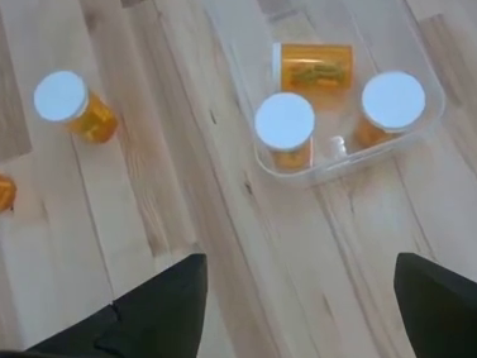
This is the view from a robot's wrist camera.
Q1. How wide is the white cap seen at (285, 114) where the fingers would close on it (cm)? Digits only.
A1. 4.4

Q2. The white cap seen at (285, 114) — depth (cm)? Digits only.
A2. 30.7

